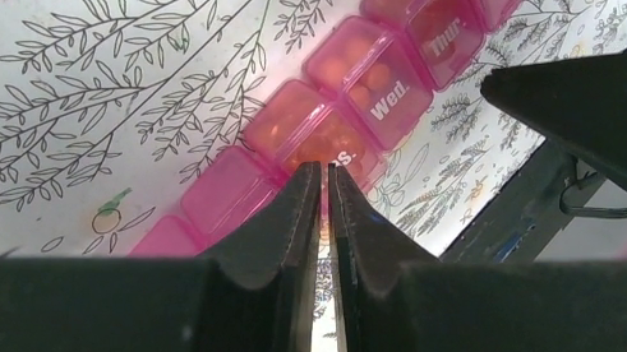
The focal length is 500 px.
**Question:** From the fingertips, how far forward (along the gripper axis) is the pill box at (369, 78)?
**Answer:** Approximately 0.025m

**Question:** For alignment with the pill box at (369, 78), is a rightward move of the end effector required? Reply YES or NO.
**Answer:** YES

